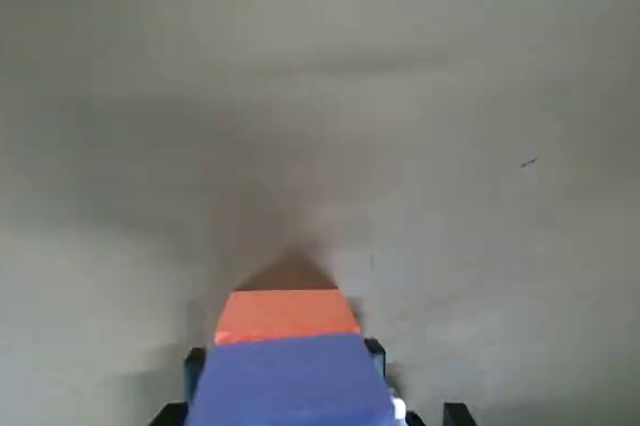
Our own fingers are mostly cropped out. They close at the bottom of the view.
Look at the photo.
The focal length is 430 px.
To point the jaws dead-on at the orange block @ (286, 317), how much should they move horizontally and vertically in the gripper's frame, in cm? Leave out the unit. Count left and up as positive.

(1.6, 2.5)

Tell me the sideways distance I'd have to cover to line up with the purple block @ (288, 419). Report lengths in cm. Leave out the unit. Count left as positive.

0.6

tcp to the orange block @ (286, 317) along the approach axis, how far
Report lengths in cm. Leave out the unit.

3.4

